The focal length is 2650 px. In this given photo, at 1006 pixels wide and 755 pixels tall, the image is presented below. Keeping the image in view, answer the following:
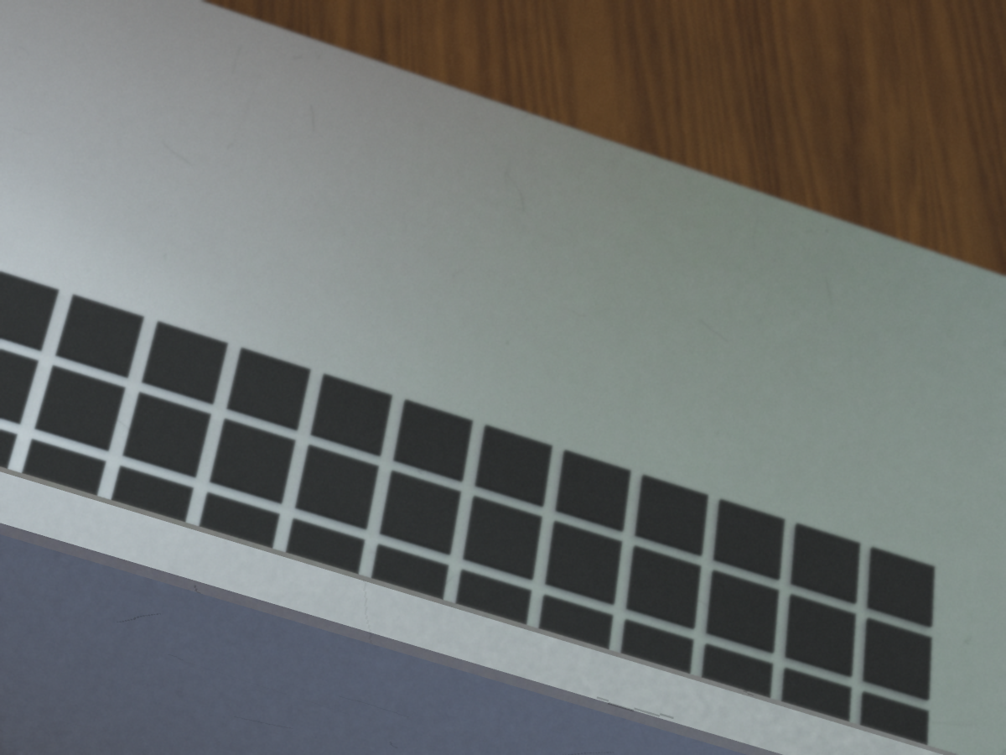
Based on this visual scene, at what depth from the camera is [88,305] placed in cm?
56.9

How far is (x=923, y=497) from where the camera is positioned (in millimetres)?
623

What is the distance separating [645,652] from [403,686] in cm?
24.7

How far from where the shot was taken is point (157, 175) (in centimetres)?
59.5

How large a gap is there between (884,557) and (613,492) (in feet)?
0.220

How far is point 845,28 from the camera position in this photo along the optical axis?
28.16 inches

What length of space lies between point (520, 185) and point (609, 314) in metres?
0.039

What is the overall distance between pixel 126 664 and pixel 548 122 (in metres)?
0.322

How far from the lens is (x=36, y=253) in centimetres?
57.3

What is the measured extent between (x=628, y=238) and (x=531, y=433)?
2.56 inches

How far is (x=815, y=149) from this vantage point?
0.688 metres

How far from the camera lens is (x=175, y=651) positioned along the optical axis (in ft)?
1.097

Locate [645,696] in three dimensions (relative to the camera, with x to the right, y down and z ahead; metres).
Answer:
(0.017, 0.039, 0.324)

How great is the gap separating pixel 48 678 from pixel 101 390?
208mm

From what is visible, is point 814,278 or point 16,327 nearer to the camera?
point 16,327

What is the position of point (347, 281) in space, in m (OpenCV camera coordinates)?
(-0.035, -0.022, 0.598)

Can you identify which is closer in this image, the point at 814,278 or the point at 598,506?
the point at 598,506

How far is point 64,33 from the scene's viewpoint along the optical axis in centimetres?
60.7

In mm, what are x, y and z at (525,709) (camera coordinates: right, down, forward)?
(3, 41, 328)

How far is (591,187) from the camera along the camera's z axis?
2.093 ft
